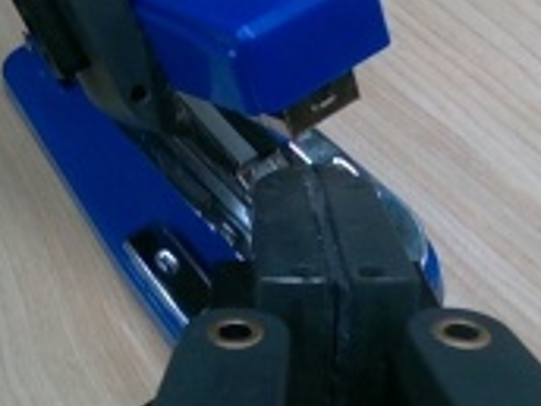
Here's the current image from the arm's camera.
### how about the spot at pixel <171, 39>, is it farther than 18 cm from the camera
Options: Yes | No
No

